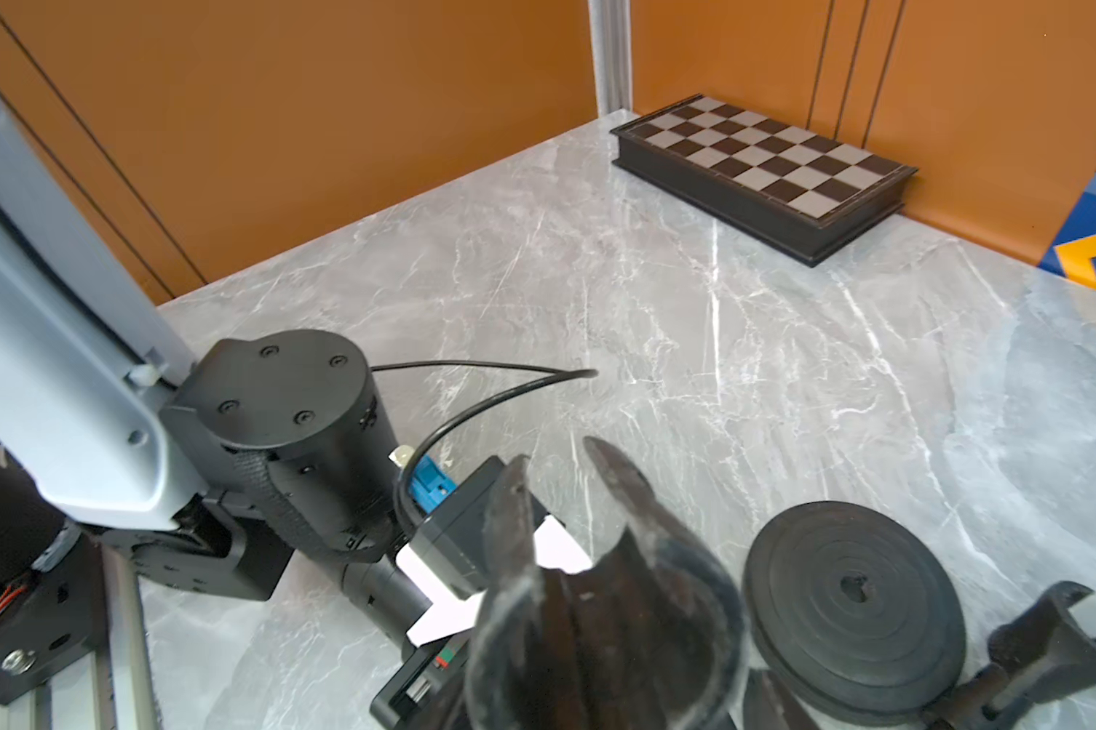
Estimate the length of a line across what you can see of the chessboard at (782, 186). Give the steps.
True size: about 32.0 cm
Edges: (620, 126), (876, 221)
Apparent size = sqrt((876 - 620)^2 + (221 - 126)^2) = 273 px
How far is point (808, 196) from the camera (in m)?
0.478
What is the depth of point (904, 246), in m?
0.480
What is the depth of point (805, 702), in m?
0.246
